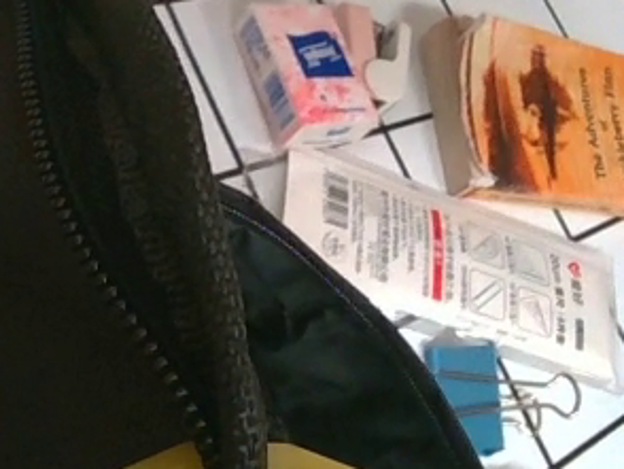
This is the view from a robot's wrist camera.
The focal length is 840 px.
[request] In terms of depth, which comes first from the camera: the spot at pixel x=476, y=332 or the spot at pixel x=168, y=228?
[reply] the spot at pixel x=168, y=228
[request] In terms of depth, which comes first from the camera: the spot at pixel x=538, y=457 or the spot at pixel x=143, y=293?
[reply] the spot at pixel x=143, y=293
[request] In terms of depth, which comes first from the camera: the spot at pixel x=523, y=26 or the spot at pixel x=317, y=77?
[reply] the spot at pixel x=317, y=77
[request] What's the range from the camera to the spot at pixel x=523, y=389? Report lengths in cm. Roughly is fine.
[reply] approx. 47 centimeters
